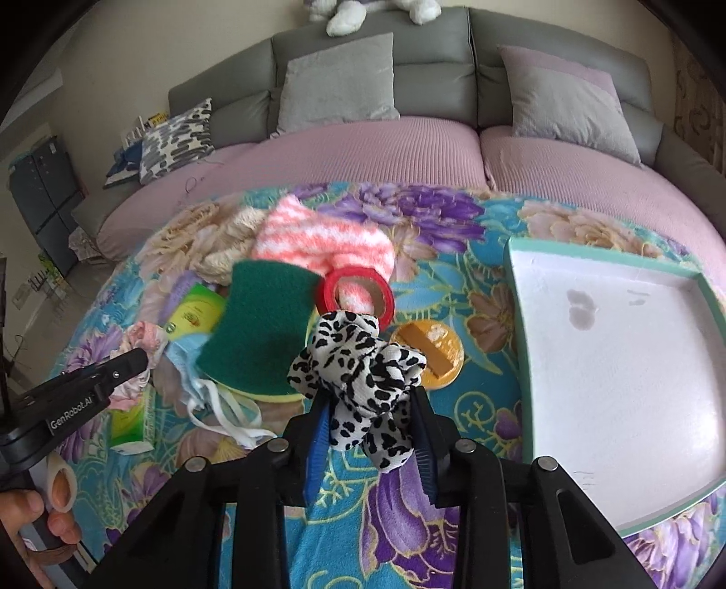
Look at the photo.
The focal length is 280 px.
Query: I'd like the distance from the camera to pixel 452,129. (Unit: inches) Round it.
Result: Maybe 23 in.
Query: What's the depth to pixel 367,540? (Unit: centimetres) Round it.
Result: 12 cm or so.
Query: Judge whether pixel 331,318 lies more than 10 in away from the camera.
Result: No
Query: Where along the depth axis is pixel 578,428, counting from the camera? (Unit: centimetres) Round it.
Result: The depth is 13 cm.
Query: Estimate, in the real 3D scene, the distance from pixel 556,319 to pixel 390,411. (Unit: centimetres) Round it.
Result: That's roughly 17 cm.
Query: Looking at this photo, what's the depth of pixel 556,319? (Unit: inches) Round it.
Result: I'd say 7 in.
